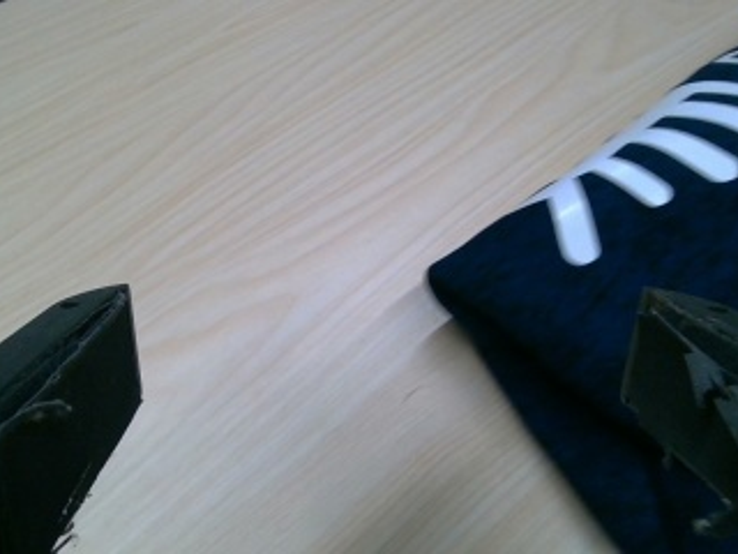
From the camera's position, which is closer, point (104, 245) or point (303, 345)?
point (303, 345)

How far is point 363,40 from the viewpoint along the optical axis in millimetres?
294

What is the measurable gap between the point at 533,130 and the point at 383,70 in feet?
0.292

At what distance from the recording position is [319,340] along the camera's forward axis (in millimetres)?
183

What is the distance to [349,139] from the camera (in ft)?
0.803

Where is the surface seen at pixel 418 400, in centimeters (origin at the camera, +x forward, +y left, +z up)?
(16.8, -1.6, -4.1)

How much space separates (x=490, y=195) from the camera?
22.1 centimetres

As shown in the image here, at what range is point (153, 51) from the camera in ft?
0.979

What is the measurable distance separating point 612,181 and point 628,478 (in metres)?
0.102

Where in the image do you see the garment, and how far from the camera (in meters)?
(676,266), 0.171 meters

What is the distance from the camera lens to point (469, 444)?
6.28 inches

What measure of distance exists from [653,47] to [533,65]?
0.065 m

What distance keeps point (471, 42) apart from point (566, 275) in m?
0.179

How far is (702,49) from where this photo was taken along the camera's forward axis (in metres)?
0.273

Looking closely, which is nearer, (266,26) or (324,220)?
(324,220)

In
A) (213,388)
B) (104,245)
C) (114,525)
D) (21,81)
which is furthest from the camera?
(21,81)

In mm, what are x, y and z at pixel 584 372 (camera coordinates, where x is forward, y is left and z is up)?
(152, -63, -28)

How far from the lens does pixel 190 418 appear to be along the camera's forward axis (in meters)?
0.166
